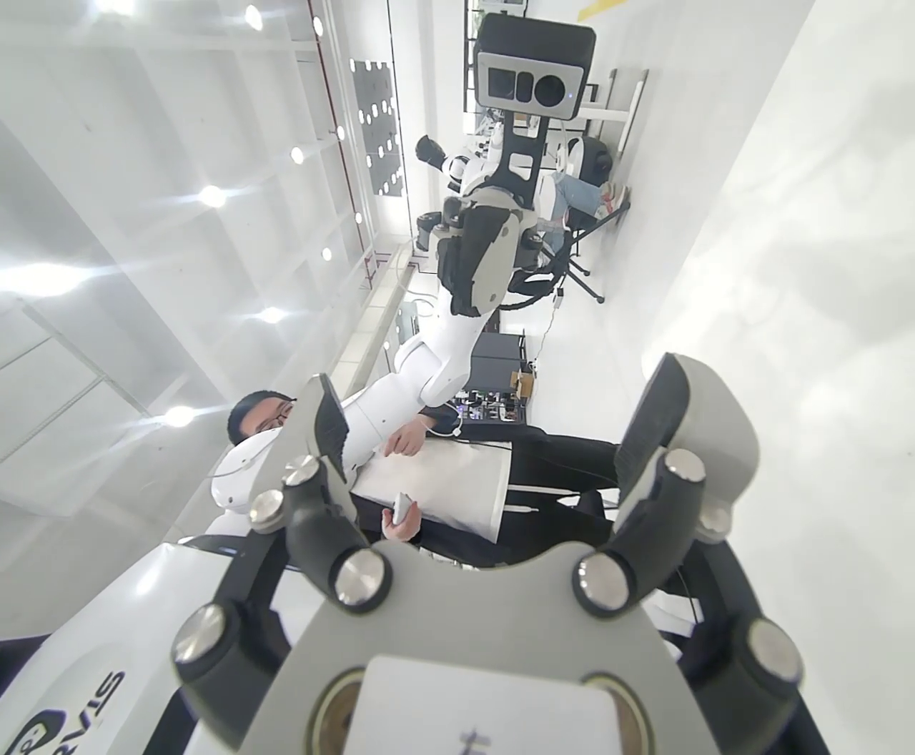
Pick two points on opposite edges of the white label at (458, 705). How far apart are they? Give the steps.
Real size ≈ 3.5 cm
Edges: (357, 705), (614, 705)
Apparent size = 614 - 357 = 257 px
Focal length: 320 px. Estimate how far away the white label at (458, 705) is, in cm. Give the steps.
Distance from the camera = focal length × real size / apparent size = 320 × 3.5 / 257 = 4.4 cm
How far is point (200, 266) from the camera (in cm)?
359.1
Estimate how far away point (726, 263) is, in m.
0.353
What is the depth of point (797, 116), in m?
0.286
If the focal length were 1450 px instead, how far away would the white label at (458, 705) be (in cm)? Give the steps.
Distance from the camera = focal length × real size / apparent size = 1450 × 3.5 / 257 = 19.7 cm
